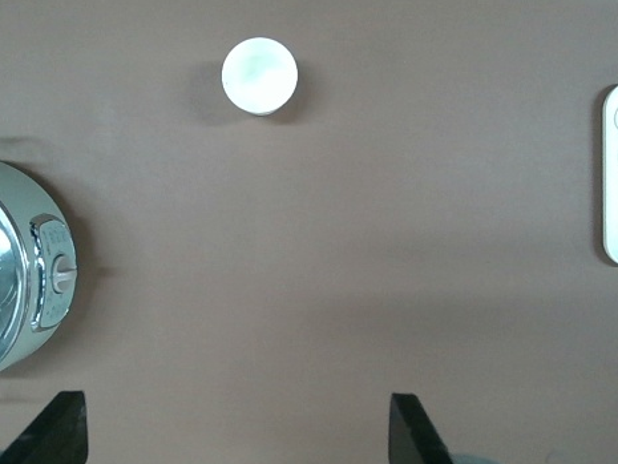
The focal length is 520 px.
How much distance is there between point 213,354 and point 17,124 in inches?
14.34

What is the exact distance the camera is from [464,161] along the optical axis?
0.631m

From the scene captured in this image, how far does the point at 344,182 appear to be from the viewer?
62.3 centimetres

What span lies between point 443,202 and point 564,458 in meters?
0.355

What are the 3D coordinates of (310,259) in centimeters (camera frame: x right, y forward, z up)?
(0.1, 62.6, -3.4)

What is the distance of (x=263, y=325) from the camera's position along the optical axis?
627mm

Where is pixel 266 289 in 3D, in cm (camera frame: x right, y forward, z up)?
(-5.2, 62.4, -6.9)

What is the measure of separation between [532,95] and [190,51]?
41.0 centimetres

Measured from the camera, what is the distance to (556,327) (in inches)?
25.69

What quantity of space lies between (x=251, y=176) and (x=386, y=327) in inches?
9.67

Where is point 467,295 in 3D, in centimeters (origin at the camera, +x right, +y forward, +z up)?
(19.1, 64.2, -7.7)

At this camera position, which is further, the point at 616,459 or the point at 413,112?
the point at 616,459

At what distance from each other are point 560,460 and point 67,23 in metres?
0.805

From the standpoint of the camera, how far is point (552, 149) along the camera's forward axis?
2.090 ft

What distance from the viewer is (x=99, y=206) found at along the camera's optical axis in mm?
603

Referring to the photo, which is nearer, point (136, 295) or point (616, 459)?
point (136, 295)

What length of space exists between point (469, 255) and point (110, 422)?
19.13 inches

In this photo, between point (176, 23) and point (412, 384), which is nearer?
point (176, 23)

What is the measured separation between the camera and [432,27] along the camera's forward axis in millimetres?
617

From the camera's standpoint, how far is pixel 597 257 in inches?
25.60

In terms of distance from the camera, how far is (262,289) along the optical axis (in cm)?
62.4
